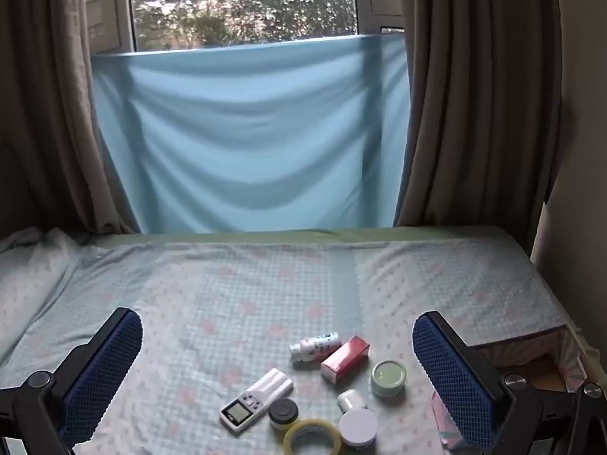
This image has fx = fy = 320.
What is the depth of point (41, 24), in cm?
71.5
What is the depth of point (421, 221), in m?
1.082
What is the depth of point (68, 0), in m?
0.701
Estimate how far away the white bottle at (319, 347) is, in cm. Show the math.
Real size ≈ 11.0 cm
Edge pixels: (290, 355), (342, 342)
Size in pixels = √((342 − 290)² + (355 − 342)²) = 54 px
Depth = focal length × real size ÷ size in pixels = 320 × 11.0 ÷ 54 = 65.2 cm
